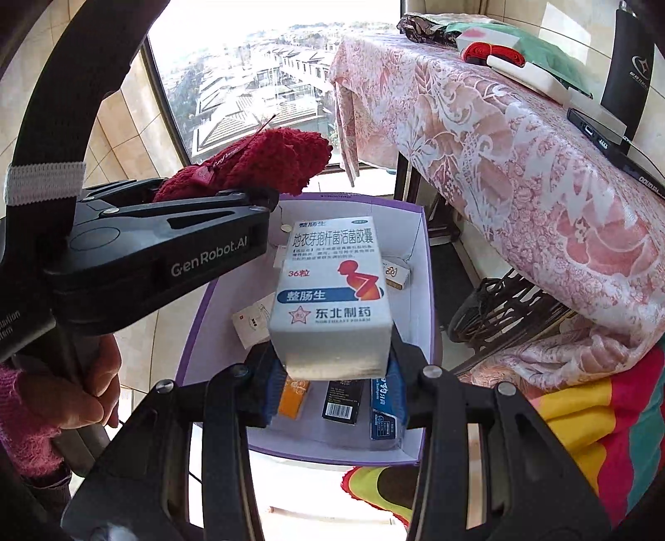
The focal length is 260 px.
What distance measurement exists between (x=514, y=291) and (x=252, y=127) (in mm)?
1079

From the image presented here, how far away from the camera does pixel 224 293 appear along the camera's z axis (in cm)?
28.9

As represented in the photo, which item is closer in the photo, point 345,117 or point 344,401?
point 344,401

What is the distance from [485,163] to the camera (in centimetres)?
16.5

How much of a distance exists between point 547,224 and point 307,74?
0.991 m

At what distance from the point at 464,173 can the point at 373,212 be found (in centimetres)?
16.3

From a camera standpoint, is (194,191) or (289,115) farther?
(289,115)

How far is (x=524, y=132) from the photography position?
11.6 centimetres

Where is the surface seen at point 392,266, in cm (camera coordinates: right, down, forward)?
(8.4, 1.2, 37.9)

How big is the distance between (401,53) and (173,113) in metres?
1.015

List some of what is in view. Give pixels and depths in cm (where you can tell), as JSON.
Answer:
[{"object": "pink patterned cloth", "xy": [520, 166], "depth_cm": 13.0}, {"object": "purple-edged storage box", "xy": [420, 291]}, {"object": "striped cloth", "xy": [603, 416]}, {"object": "white medicine box", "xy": [333, 291], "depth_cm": 9.0}]

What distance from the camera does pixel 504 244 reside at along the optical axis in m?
0.155

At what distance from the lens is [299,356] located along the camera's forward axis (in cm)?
8.9

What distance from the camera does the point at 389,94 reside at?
317mm

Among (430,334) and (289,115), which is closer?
(430,334)

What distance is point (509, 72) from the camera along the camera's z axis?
0.159 meters

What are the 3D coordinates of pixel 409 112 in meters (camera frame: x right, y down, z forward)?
(0.089, -0.180, 0.271)

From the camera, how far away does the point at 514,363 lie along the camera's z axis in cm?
18.2
